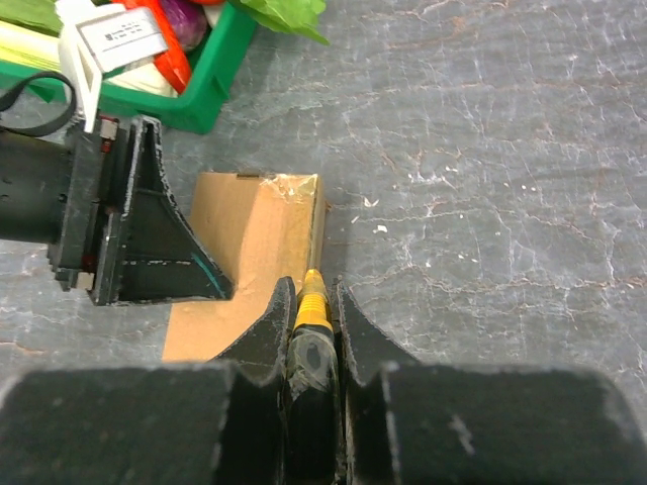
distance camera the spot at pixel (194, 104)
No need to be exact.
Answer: About 0.31 m.
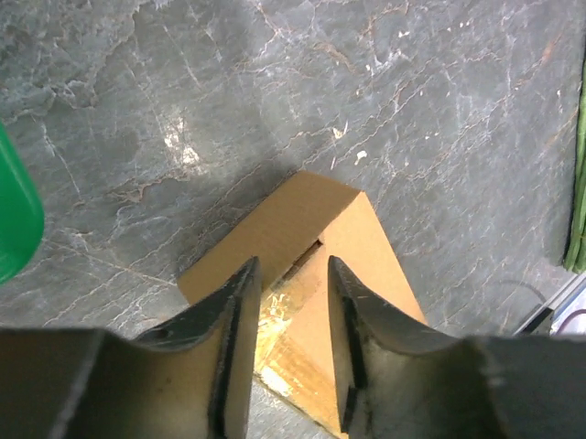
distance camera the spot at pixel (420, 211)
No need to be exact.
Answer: About 0.28 m.
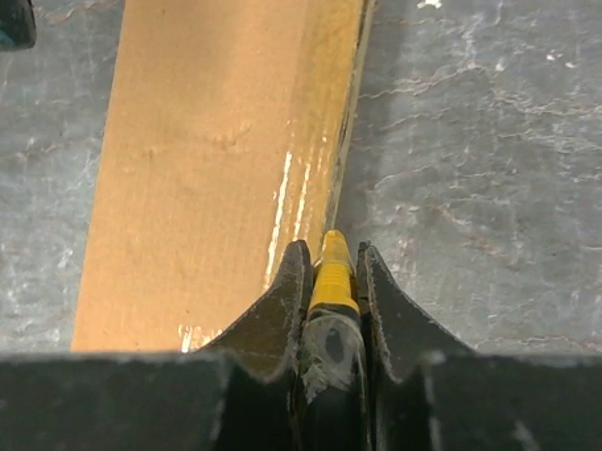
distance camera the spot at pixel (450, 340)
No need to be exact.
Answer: About 0.08 m.
